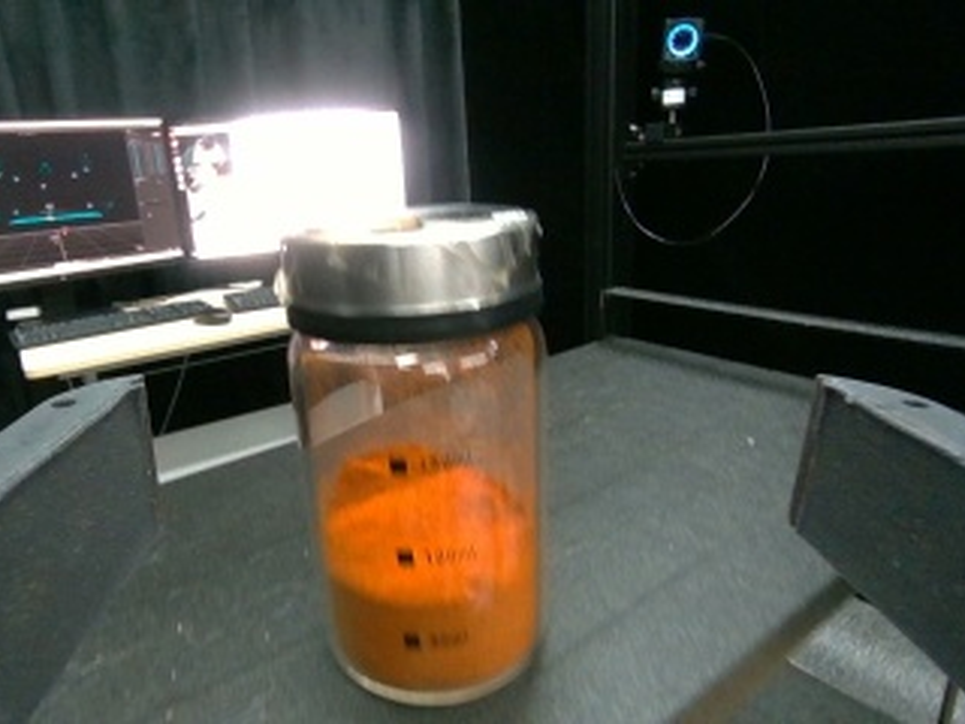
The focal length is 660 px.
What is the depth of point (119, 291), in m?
1.845
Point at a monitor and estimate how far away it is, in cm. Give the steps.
Pixel: (28, 203)
Edges: (14, 123), (35, 281)
Apparent span = √((35 - 14)² + (281 - 123)²) = 159 px
Real span ≈ 37.3 cm
Depth = focal length × real span / apparent span = 660 × 37.3 / 159 = 154.8 cm
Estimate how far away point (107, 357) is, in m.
1.348
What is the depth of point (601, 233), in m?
1.392
